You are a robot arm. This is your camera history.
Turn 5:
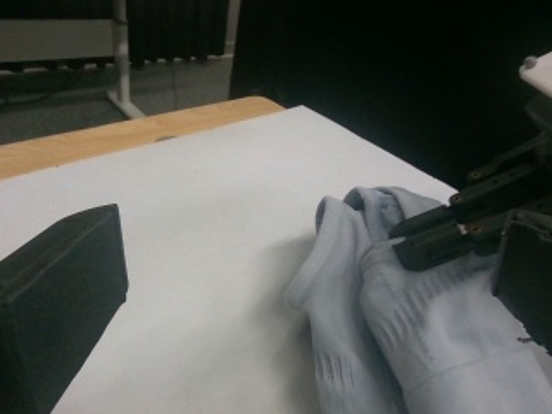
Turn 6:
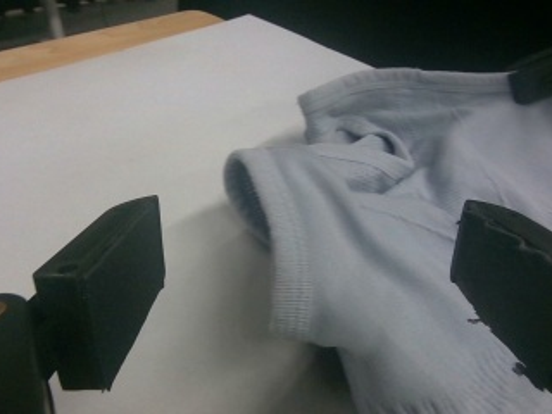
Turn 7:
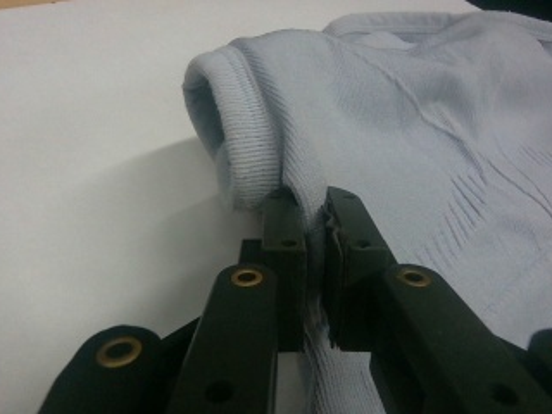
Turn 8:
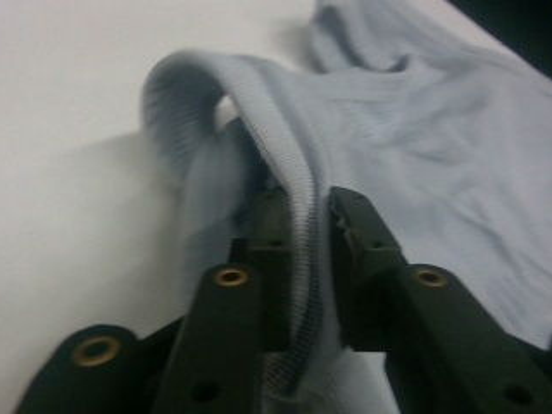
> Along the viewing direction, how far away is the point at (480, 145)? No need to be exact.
8 inches.
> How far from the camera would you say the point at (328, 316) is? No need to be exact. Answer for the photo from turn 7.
3 inches.
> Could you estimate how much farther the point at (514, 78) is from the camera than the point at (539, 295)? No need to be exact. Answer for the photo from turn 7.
2 inches.
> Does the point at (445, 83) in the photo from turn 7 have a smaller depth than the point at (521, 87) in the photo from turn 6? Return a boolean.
True
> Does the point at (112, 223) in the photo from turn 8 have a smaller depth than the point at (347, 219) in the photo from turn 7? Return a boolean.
False
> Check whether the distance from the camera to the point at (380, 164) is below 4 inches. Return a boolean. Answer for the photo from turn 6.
False
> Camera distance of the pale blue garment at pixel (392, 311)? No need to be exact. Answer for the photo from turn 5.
9 inches.
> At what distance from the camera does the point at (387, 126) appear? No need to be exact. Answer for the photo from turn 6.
11 inches.
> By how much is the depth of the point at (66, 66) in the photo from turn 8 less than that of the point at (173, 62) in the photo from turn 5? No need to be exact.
88 inches.
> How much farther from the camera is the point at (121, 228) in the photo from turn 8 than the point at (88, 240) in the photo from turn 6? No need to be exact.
3 inches.
